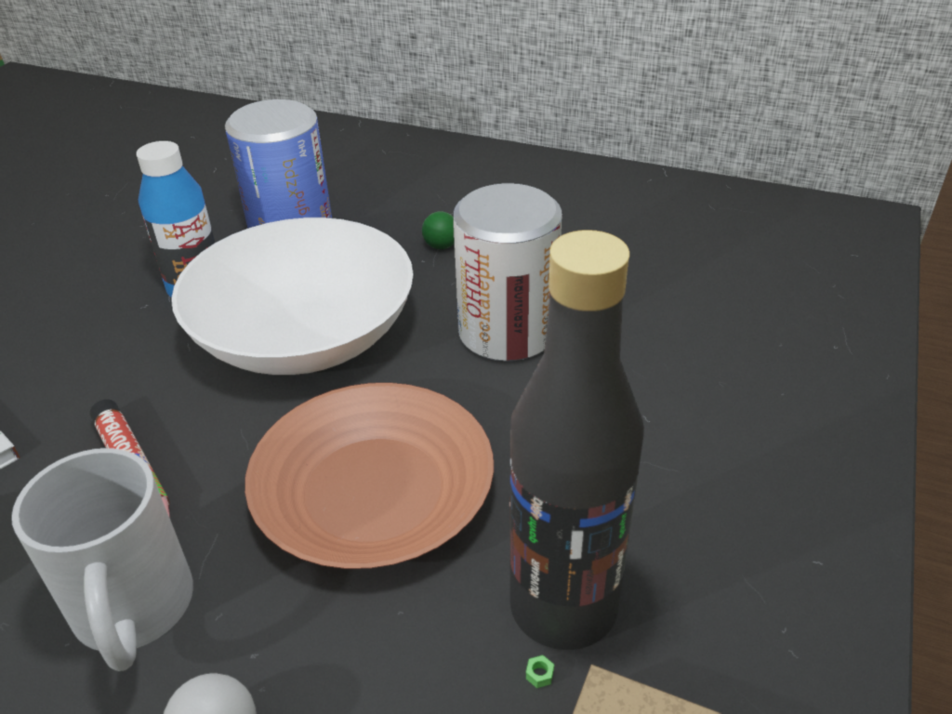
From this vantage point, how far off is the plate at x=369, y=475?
552 mm
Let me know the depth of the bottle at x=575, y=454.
368 mm
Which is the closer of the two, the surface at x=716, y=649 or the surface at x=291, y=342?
the surface at x=716, y=649
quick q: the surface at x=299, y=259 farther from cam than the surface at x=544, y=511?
yes
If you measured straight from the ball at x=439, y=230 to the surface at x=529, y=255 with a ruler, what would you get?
173 mm
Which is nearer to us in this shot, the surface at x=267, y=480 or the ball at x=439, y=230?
the surface at x=267, y=480
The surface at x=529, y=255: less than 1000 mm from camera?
yes
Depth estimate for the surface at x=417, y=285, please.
715 mm
